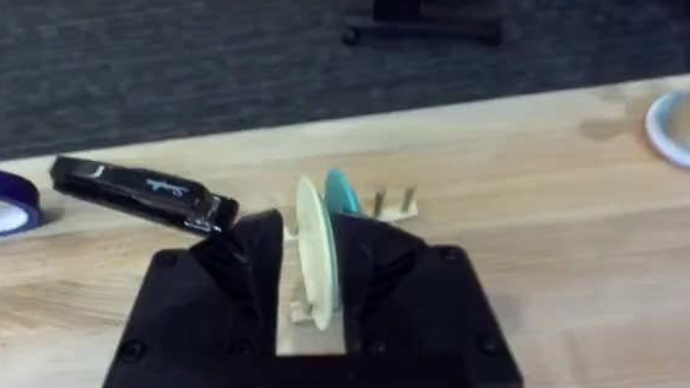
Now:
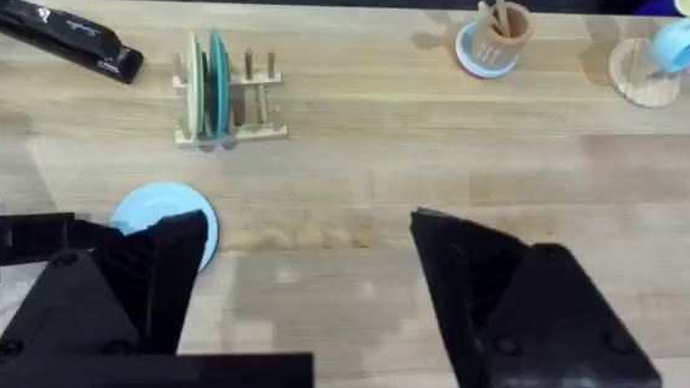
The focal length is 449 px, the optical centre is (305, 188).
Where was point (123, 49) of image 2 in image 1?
[214, 201]
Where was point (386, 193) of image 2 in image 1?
[604, 362]
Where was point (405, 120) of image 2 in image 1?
[602, 246]
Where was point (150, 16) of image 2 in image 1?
[240, 152]
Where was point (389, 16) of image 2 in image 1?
[541, 105]
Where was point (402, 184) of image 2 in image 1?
[625, 346]
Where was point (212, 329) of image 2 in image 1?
out of view
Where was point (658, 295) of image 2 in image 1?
out of view
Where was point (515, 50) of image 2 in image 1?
out of view
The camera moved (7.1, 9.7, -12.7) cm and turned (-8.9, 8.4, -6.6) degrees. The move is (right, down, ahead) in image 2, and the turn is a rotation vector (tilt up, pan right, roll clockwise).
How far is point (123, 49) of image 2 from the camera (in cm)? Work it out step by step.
In image 1: (214, 201)
Lens distortion: small
Corrected for the turn = (214, 201) rotated by (8.9, -8.4, 6.6) degrees = (145, 115)
Parallax in y = 115 − 49 = 66 px
Pixels from centre = 115 − 188 = -73 px
Depth = (focal length × move down − pixels from centre × move ahead) ÷ parallax = (449 × 9.7 − (-73) × (-12.7)) ÷ 66 = (4355.3 − 927.1) ÷ 66 = 3428.2 ÷ 66 = 51.9 cm
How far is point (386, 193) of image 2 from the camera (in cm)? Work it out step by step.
In image 1: (604, 362)
Lens distortion: small
Corrected for the turn = (604, 362) rotated by (8.9, -8.4, 6.6) degrees = (491, 301)
Parallax in y = 301 − 193 = 108 px
Pixels from centre = 301 − 188 = 113 px
Depth = (focal length × move down − pixels from centre × move ahead) ÷ parallax = (449 × 9.7 − 113 × (-12.7)) ÷ 108 = (4355.3 − (-1435.1)) ÷ 108 = 5790.4 ÷ 108 = 53.6 cm
